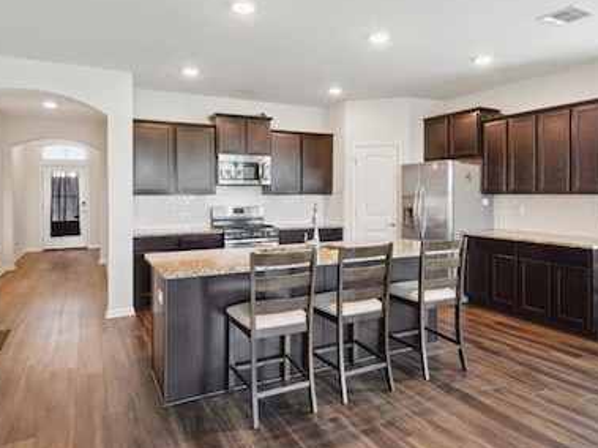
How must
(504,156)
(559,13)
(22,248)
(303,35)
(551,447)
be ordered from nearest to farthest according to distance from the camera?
1. (551,447)
2. (559,13)
3. (303,35)
4. (504,156)
5. (22,248)

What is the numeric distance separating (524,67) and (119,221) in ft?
15.8

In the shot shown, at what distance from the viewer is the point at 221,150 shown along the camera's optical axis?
244 inches

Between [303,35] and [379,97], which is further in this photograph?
[379,97]

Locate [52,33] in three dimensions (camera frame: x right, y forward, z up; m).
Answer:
(-2.10, 3.93, 1.64)

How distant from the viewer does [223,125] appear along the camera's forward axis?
20.3 ft

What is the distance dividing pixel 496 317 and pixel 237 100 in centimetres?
459

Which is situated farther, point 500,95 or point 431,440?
point 500,95

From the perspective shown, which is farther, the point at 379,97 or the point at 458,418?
the point at 379,97

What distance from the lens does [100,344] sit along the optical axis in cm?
436

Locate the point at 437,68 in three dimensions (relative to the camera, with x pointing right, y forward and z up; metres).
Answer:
(1.57, 4.87, 1.76)

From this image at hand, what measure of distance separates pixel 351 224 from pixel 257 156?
171 cm

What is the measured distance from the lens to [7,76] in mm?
4671

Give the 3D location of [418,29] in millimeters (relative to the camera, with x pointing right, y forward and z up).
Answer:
(1028, 3684, 1666)

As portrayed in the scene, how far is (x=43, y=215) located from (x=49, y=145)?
5.56 feet

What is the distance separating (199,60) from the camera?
15.5 feet

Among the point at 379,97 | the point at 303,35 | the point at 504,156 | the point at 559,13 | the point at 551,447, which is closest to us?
the point at 551,447

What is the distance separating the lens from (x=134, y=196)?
20.1 ft

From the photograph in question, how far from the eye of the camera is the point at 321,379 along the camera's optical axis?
136 inches

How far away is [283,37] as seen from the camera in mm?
3948

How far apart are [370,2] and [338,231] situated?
13.7 ft

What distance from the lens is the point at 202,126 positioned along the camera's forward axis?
243 inches

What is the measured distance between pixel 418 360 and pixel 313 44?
298cm
